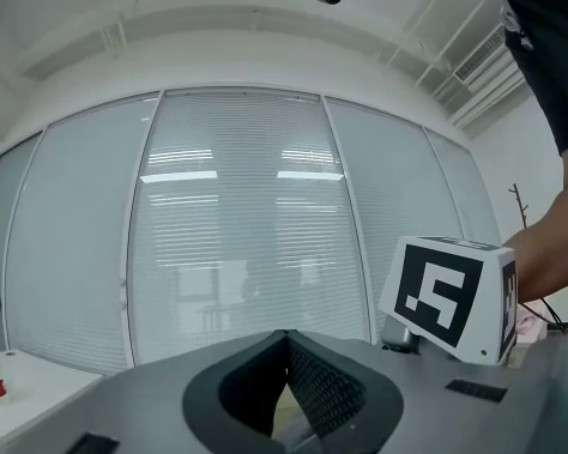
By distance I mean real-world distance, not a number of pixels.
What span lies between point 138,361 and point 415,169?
2.002 meters

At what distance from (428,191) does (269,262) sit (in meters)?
1.276

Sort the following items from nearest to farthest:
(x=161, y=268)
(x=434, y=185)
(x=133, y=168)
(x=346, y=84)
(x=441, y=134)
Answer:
(x=161, y=268)
(x=133, y=168)
(x=434, y=185)
(x=346, y=84)
(x=441, y=134)

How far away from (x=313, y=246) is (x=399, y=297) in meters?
0.720

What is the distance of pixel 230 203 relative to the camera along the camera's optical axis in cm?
81.5

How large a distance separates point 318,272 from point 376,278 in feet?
1.087

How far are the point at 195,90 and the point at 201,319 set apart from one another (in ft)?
4.463

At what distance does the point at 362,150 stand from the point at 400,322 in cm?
121.3

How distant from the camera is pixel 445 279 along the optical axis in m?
0.083

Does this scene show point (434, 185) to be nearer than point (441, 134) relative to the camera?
Yes

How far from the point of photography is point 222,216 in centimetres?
79.0

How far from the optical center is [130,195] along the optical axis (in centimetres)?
70.9

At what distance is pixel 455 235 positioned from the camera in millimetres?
1088

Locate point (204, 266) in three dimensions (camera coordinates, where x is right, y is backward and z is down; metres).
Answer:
(-0.335, -0.711, 0.162)

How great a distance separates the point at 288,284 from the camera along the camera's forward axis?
0.757 metres

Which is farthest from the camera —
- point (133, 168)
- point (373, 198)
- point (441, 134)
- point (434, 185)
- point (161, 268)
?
point (441, 134)

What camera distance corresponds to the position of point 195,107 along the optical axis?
0.954m

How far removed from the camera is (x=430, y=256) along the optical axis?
3.74 inches

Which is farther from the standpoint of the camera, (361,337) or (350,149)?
(350,149)

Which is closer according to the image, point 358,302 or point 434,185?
point 358,302

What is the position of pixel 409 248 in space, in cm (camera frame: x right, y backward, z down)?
(8.9, -11.3, 1.4)

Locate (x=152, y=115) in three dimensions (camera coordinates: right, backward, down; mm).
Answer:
(-781, -871, -684)

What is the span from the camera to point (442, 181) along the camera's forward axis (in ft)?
4.035
